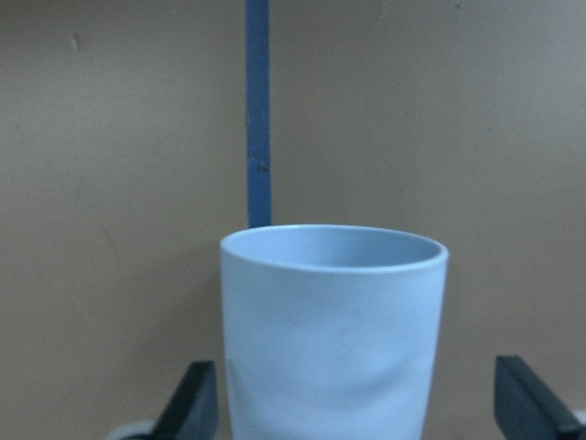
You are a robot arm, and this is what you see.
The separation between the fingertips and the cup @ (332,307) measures 42 mm.
